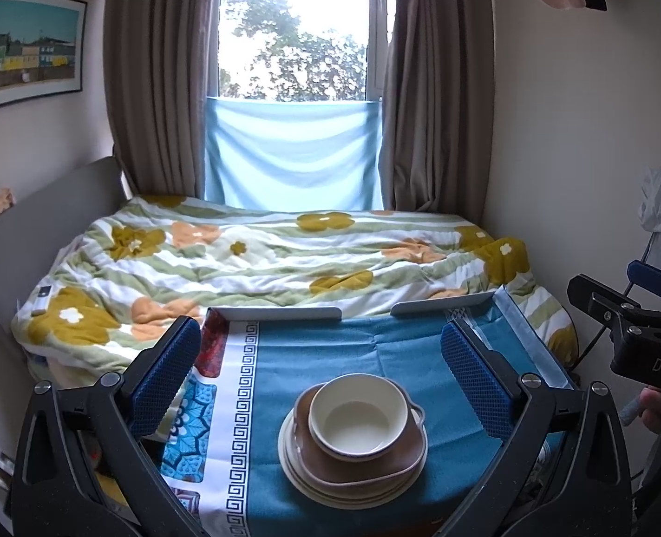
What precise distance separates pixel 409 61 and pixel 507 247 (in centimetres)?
111.5

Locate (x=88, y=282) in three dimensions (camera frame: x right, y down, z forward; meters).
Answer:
(-0.799, 0.073, 0.701)

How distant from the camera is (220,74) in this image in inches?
52.13

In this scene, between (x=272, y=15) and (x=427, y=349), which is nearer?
(x=427, y=349)

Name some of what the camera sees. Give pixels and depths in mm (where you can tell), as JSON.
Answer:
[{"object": "brown dish", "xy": [369, 465], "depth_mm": 264}, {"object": "cream bowl", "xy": [359, 418]}, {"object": "blue tablecloth", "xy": [322, 353], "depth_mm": 505}, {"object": "floral quilt", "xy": [252, 260], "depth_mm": 1062}]

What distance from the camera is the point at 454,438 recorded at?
350 millimetres

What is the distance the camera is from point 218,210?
55.73 inches

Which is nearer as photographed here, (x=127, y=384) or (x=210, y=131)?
(x=127, y=384)

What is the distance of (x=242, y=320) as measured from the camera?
557mm

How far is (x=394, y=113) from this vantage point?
1.40 m

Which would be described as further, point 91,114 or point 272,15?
point 272,15

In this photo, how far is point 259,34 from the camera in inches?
49.58

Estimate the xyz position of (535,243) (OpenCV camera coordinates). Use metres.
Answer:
(0.988, -0.094, 1.122)

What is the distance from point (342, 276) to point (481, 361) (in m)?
0.94

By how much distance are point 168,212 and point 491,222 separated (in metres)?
1.76

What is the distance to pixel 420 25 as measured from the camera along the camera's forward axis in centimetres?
112.3

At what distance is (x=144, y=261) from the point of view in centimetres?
91.0

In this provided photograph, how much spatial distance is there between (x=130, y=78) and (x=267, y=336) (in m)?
1.65
